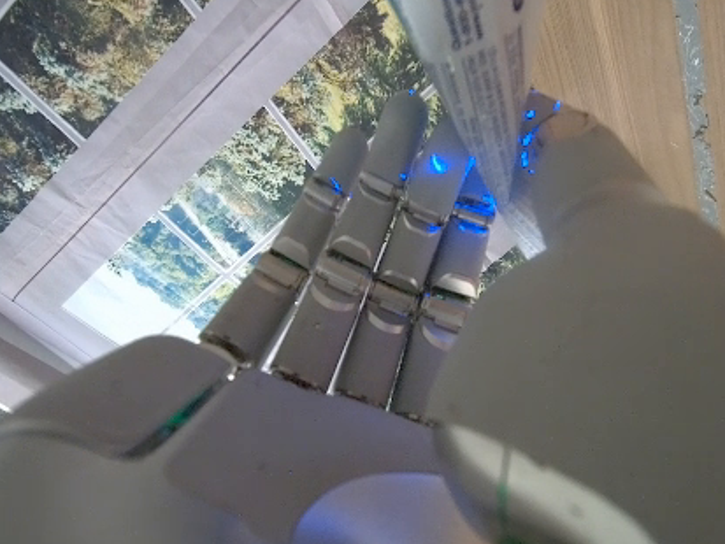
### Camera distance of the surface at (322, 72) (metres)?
About 0.49 metres.

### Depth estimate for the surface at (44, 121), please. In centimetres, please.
About 48 centimetres.

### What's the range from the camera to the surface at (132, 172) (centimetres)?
About 51 centimetres.

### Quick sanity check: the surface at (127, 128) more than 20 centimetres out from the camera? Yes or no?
Yes.

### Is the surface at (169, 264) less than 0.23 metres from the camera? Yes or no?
No.

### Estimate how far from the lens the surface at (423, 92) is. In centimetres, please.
About 51 centimetres.

